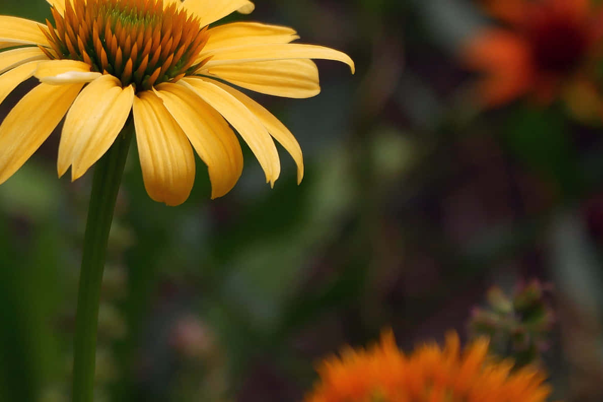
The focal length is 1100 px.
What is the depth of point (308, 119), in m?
0.575
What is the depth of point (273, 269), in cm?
52.3
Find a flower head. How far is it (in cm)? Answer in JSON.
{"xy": [127, 75], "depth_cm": 20.5}
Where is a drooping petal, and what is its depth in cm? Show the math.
Location: (276, 54)
Opposite edges: (212, 56), (346, 54)
Size in pixels = √((346 − 212)² + (56 − 54)²) = 134 px
Actual size ≈ 2.5 cm
Distance from the camera = focal length × actual size / size in pixels = 1100 × 2.5 / 134 = 20.5 cm
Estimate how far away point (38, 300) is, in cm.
42.7
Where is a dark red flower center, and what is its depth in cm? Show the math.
Location: (558, 46)
Opposite edges: (531, 46), (587, 45)
Size in pixels = √((587 − 531)² + (46 − 45)²) = 56 px
Actual size ≈ 2.5 cm
Distance from the camera = focal length × actual size / size in pixels = 1100 × 2.5 / 56 = 49.1 cm
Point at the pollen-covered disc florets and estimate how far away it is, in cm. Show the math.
Location: (127, 36)
Opposite edges: (47, 23), (199, 50)
Size in pixels = √((199 − 47)² + (50 − 23)²) = 154 px
Actual size ≈ 2.9 cm
Distance from the camera = focal length × actual size / size in pixels = 1100 × 2.9 / 154 = 20.7 cm
